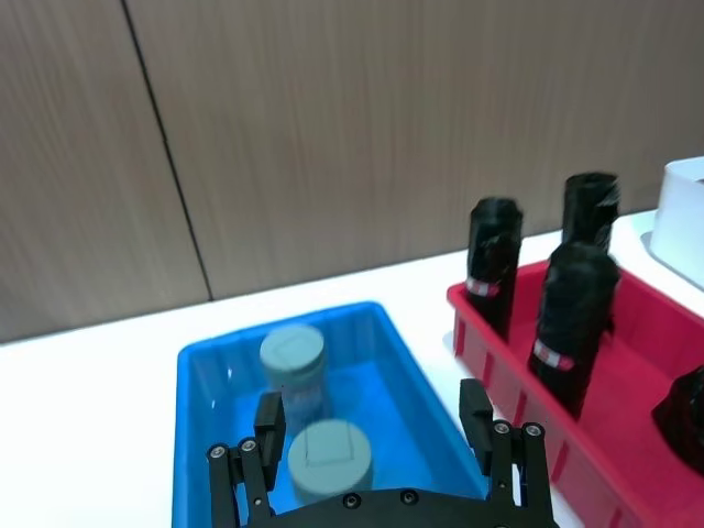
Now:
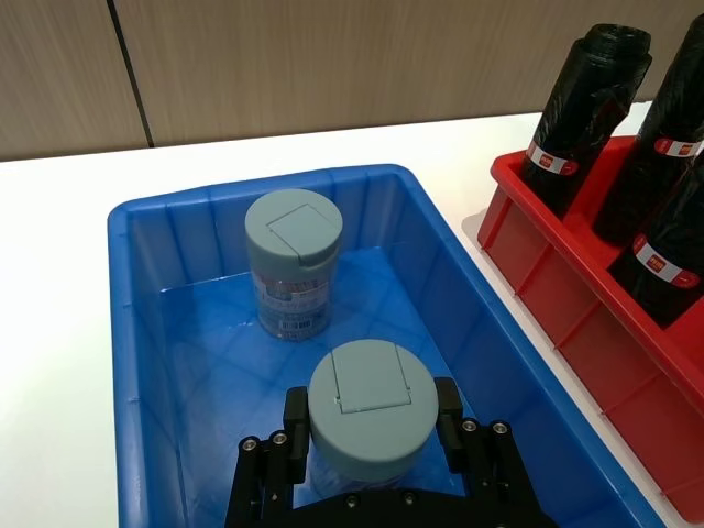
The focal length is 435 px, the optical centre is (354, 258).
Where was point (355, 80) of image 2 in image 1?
[357, 238]
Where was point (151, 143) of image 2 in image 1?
[211, 298]
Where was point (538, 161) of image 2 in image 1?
[470, 288]
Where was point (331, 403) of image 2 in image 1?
[302, 460]
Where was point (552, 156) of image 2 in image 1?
[478, 284]
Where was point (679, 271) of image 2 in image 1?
[559, 356]
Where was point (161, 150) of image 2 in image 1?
[217, 303]
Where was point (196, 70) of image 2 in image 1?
[241, 247]
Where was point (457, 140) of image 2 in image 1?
[445, 271]
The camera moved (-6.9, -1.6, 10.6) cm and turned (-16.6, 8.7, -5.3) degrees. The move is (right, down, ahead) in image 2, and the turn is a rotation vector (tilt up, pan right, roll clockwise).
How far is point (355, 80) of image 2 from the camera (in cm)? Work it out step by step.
In image 1: (357, 238)
Lens distortion: small
Corrected for the turn = (357, 238) rotated by (16.6, -8.7, 5.3) degrees = (296, 102)
Shift in x = 296 - 355 = -59 px
Pixels from centre = 296 - 354 = -58 px
Depth = (focal length * move right - pixels from centre * move ahead) / shift = (435 * (-6.9) - (-58) * 10.6) / (-59) = (-3001.5 - (-614.8)) / (-59) = -2386.7 / (-59) = 40.5 cm
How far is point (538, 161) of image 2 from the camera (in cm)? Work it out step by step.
In image 1: (470, 288)
Lens distortion: small
Corrected for the turn = (470, 288) rotated by (16.6, -8.7, 5.3) degrees = (405, 169)
Shift in x = 405 - 538 = -133 px
Pixels from centre = 405 - 354 = 51 px
Depth = (focal length * move right - pixels from centre * move ahead) / shift = (435 * (-6.9) - 51 * 10.6) / (-133) = (-3001.5 - 540.6) / (-133) = -3542.1 / (-133) = 26.6 cm
